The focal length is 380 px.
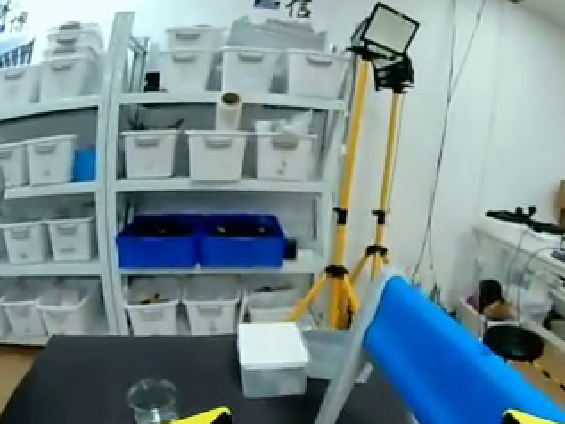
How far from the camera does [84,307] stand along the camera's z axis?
5.999 feet

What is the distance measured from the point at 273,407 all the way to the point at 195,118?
1909 millimetres

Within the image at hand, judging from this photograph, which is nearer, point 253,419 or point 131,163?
point 253,419

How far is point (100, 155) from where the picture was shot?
1.700m

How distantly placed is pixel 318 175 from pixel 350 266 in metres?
0.662

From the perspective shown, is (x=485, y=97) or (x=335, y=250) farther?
(x=485, y=97)

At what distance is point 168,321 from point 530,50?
10.651 ft

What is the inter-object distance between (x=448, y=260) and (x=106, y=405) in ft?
8.592

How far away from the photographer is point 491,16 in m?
2.326

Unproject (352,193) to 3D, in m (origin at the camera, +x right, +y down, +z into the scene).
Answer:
(0.440, -0.123, 2.389)

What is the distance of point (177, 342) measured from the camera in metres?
0.691

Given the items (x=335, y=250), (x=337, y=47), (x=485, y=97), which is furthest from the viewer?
(x=485, y=97)

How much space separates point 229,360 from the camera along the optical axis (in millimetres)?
635

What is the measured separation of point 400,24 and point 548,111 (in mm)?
1891

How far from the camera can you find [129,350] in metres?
0.654

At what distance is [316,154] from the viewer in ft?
7.448

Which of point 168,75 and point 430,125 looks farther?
point 430,125

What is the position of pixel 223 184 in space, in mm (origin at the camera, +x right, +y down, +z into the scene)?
(-283, -136, 1793)

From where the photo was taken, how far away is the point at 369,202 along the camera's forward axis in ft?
7.918

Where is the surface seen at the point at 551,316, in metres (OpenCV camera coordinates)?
(2.034, 0.739, 2.252)

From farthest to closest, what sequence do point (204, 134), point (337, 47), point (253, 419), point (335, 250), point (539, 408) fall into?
point (337, 47), point (335, 250), point (204, 134), point (253, 419), point (539, 408)

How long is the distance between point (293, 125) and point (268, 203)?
0.828 meters

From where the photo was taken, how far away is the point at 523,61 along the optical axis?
7.907ft
